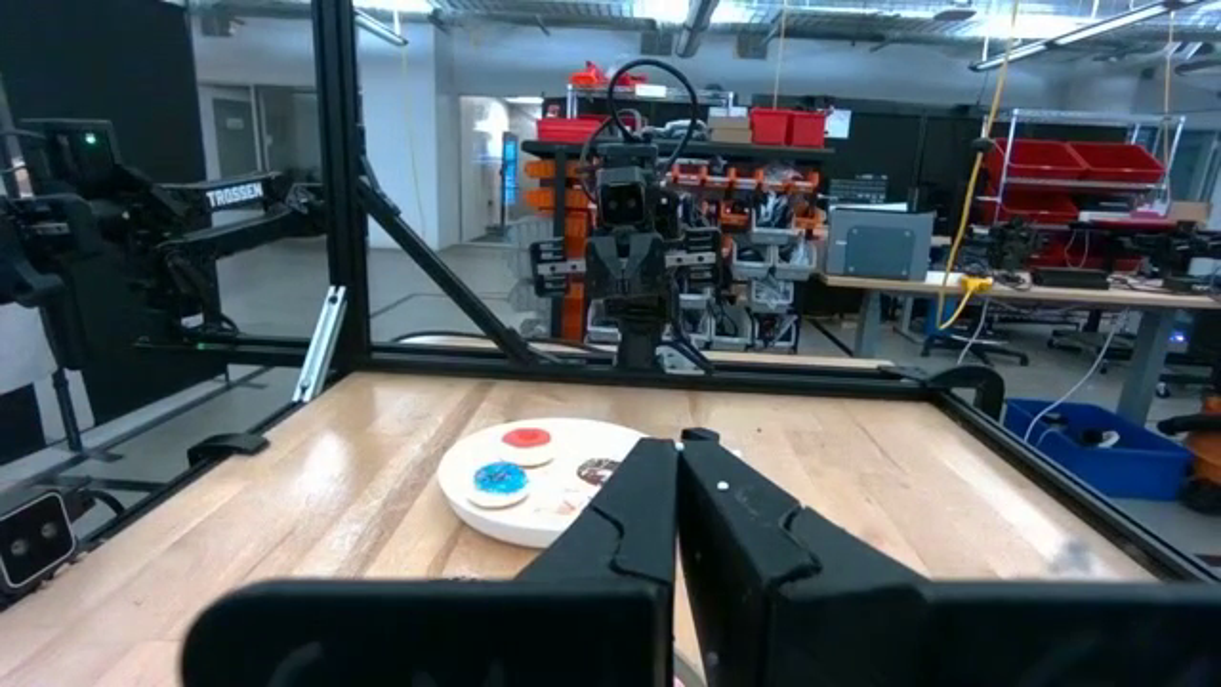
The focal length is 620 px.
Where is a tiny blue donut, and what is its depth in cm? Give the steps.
Pixel: (498, 478)
Endpoints: (474, 478), (525, 478)
Apparent size = 525 - 474 = 51 px
Real size ≈ 4.0 cm
Depth = focal length × real size / apparent size = 620 × 4.0 / 51 = 48.6 cm
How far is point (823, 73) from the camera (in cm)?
463.6
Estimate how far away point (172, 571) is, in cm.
37.6
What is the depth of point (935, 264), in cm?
252.8
